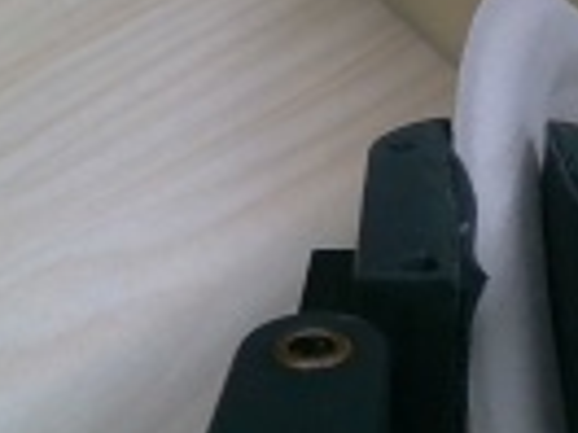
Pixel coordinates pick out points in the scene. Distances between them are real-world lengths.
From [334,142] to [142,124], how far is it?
51 millimetres

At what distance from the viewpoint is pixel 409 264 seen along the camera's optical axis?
0.257 ft

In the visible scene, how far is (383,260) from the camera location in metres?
0.079

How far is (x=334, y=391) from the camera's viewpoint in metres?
0.066

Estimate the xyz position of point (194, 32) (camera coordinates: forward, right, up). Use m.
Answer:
(0.279, -0.026, 0.053)

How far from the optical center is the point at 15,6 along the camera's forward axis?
0.275m

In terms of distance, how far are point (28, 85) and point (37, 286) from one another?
62mm

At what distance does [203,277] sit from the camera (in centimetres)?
23.3

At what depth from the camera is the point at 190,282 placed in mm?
232

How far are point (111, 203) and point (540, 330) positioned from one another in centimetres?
16.6

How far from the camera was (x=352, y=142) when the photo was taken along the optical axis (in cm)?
26.2

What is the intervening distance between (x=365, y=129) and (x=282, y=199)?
0.114 ft

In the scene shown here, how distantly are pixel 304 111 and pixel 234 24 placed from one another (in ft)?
0.123

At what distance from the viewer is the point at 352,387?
66 millimetres

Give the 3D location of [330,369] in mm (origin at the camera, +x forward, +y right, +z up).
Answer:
(68, 3, -11)

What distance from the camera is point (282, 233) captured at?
0.243 meters

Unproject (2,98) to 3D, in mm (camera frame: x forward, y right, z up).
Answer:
(257, -73, 31)
